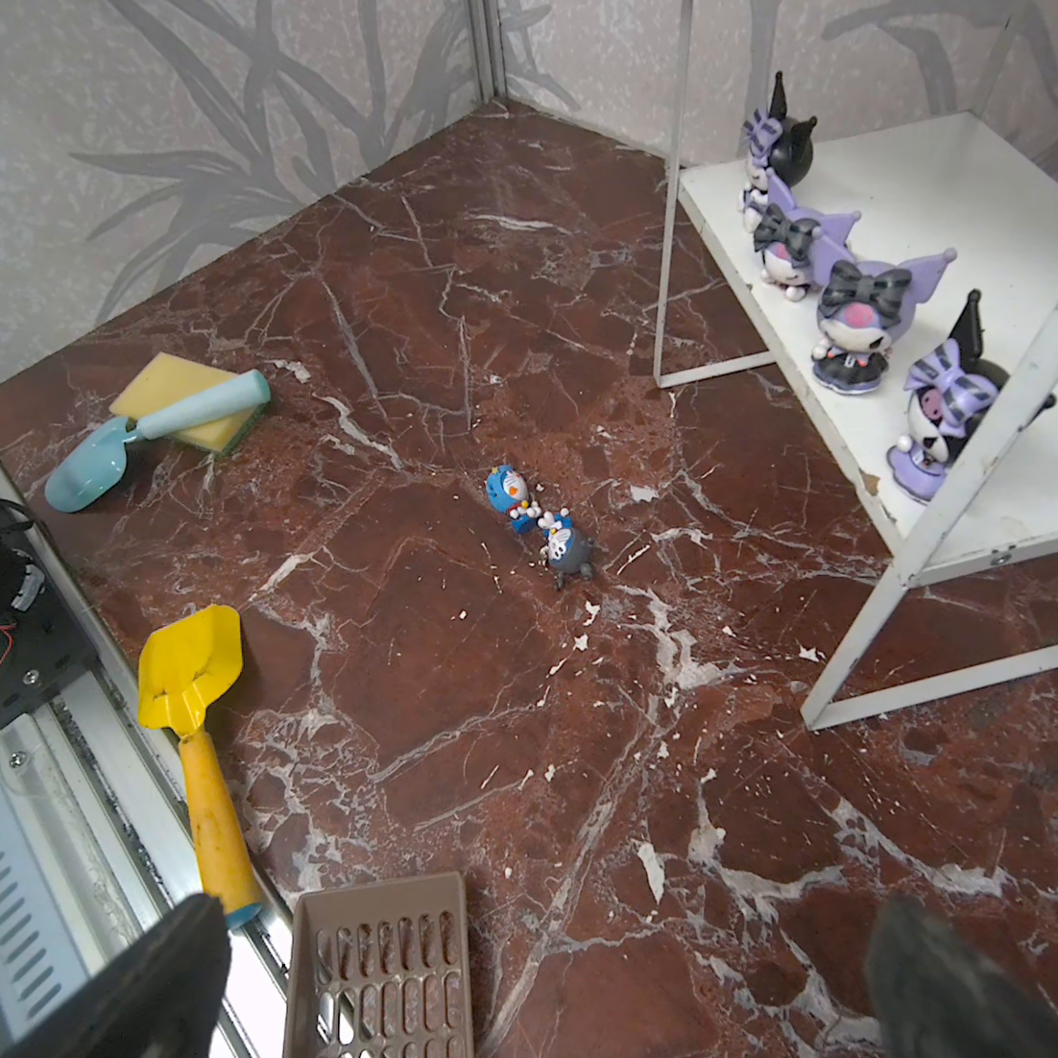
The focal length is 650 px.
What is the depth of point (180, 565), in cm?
48.8
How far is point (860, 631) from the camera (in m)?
0.295
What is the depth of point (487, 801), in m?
0.376
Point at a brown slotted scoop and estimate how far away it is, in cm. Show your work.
Location: (380, 983)
Edges: (287, 1003), (469, 997)
Size in pixels = sqrt((469 - 287)^2 + (1003 - 997)^2) = 182 px
Actual size ≈ 8.8 cm
Distance = focal length * actual size / size in pixels = 650 * 8.8 / 182 = 31.4 cm
